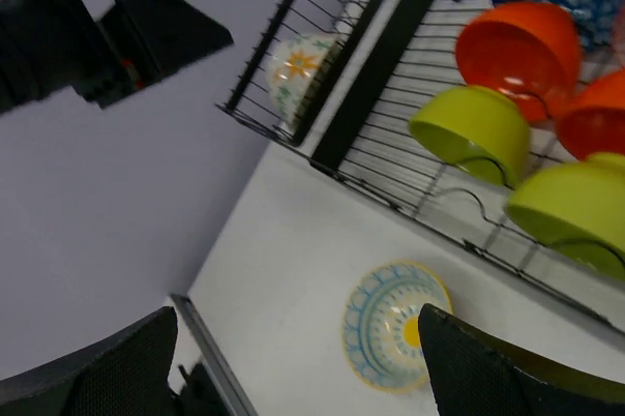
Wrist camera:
Prompt: Work out how far the gripper fingertips are from the orange bowl at <517, 51>. Reply in plain English.
Response: The distance separating the orange bowl at <517, 51> from the fingertips is 32.7cm.

Prompt: Left or right: where is the blue-patterned bowl at <380, 323> relative to the jaws? Reply in plain English.
Response: To grasp the blue-patterned bowl at <380, 323>, the jaws have to slide right.

Prompt: distance from camera to the lime green bowl at <472, 126>? Reply in plain English.
Response: The lime green bowl at <472, 126> has a depth from the camera of 31.3cm.

Prompt: Would the gripper still be short of the blue-patterned bowl at <380, 323> after advancing 26cm in the direction it points? (yes/no)
Response: No

Prompt: How far must the arm move sideways so the gripper is aligned with the lime green bowl at <472, 126>? Reply in plain English.
Response: The lateral shift required before the jaws line up with the lime green bowl at <472, 126> is 13.3cm to the right.

